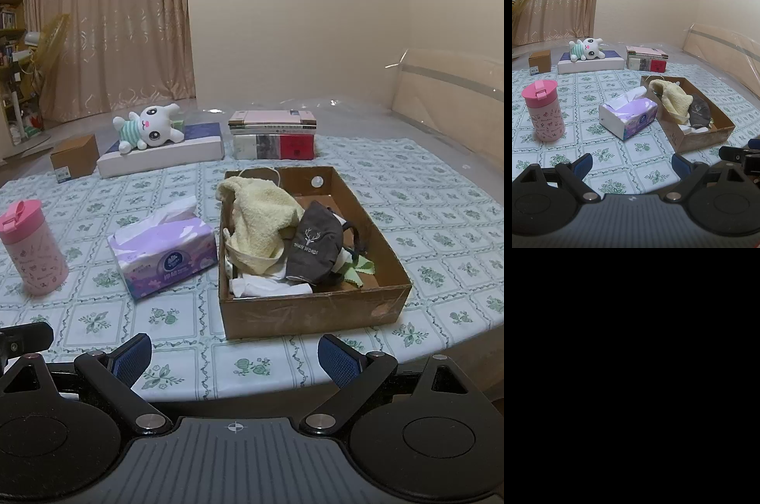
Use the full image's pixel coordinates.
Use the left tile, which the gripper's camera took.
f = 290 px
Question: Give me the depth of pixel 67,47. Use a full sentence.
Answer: Pixel 67,47 lies at roughly 1572 mm from the camera.

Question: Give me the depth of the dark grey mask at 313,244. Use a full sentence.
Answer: The dark grey mask at 313,244 lies at roughly 359 mm from the camera.

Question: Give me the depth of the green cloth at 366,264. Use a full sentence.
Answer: The green cloth at 366,264 lies at roughly 398 mm from the camera.

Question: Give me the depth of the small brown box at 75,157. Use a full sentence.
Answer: The small brown box at 75,157 lies at roughly 740 mm from the camera.

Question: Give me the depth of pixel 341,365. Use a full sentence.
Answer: Pixel 341,365 lies at roughly 103 mm from the camera.

